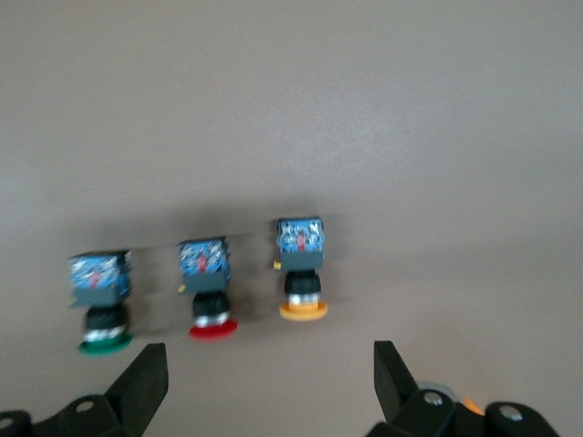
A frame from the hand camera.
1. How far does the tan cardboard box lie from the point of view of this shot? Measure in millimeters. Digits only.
Tan cardboard box not visible
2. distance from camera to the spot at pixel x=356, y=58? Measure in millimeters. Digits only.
287
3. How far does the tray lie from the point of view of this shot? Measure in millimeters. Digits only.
No tray in view
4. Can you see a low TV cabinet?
No
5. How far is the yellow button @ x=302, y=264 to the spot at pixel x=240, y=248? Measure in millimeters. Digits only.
59
